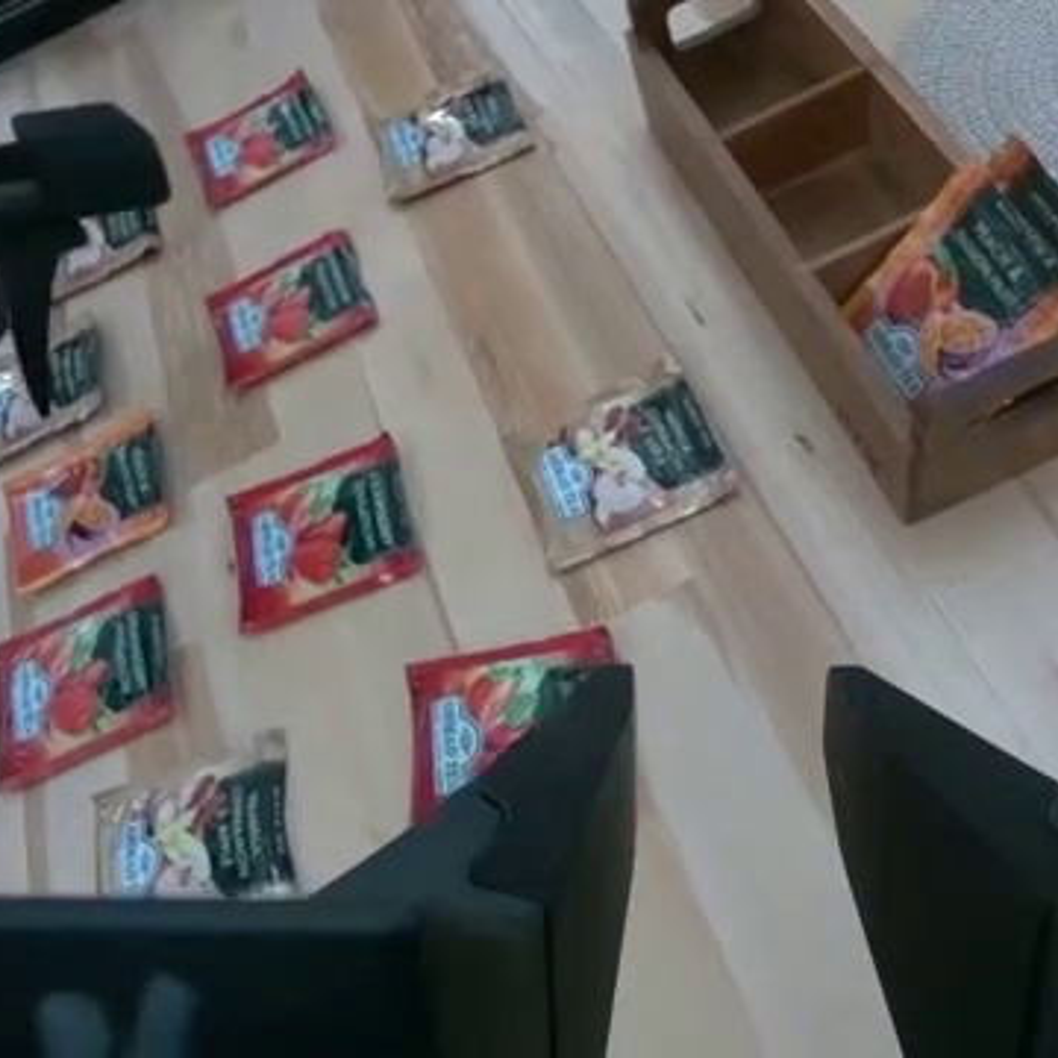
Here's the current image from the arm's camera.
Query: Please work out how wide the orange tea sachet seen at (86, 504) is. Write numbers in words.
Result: Eight centimetres
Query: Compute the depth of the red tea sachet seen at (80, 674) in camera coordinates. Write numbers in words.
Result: Thirty-eight centimetres
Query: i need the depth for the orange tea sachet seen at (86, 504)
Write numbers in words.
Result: Forty-two centimetres
